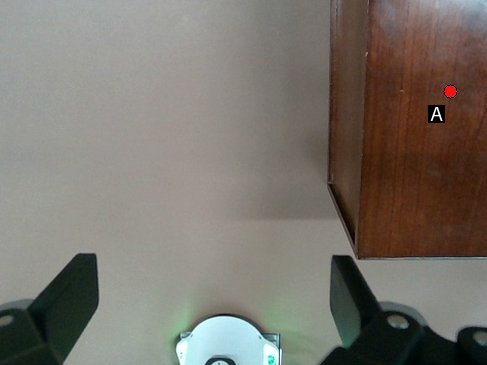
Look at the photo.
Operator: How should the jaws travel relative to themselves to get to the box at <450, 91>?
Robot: Right by 22.2 centimeters, then up by 7.6 centimeters, then forward by 24.0 centimeters
